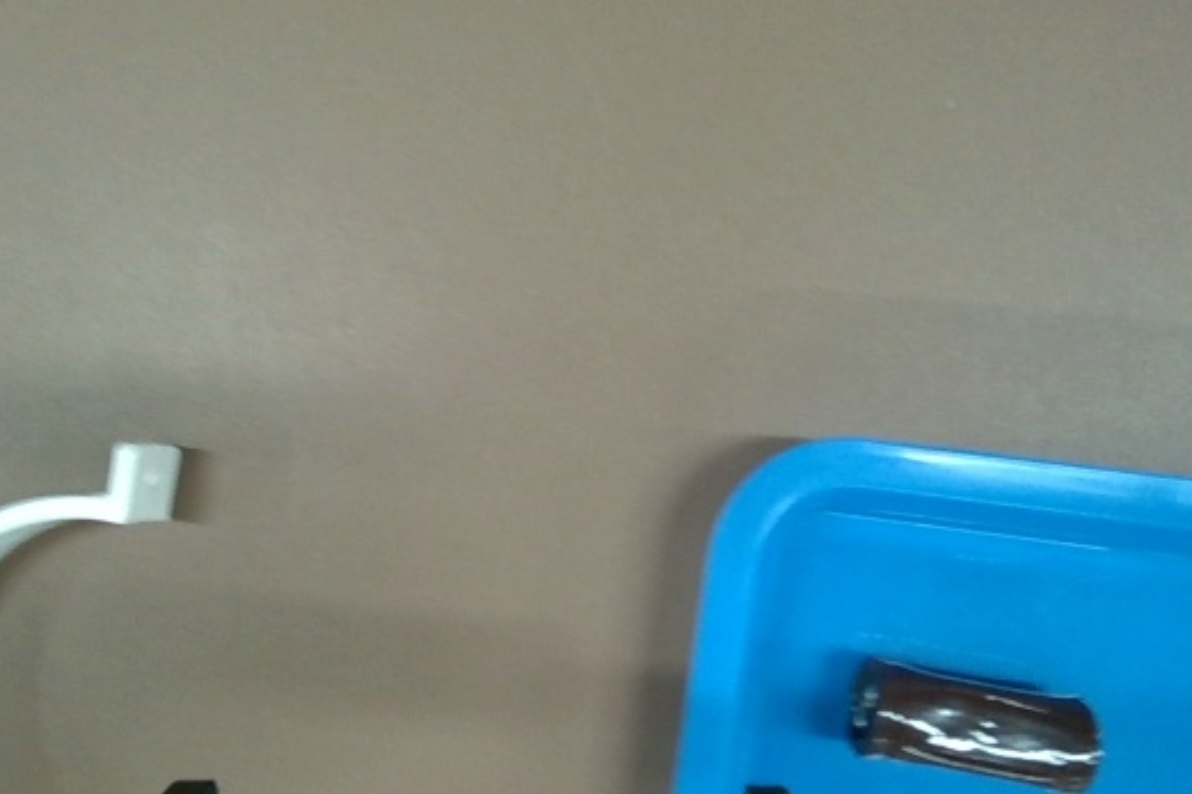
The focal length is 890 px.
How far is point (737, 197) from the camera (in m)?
0.27
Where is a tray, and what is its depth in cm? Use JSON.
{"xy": [1101, 584], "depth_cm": 26.4}
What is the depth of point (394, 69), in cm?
27.3
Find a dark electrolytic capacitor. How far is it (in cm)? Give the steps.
Location: (994, 728)
Edge pixels: (968, 769), (985, 681)
Span in pixels = sqrt((985 - 968)^2 + (769 - 681)^2) = 90 px
Physical span: about 2.5 cm
Distance from the camera = focal length * physical span / span in pixels = 890 * 2.5 / 90 = 24.7 cm
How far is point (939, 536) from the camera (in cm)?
26.8
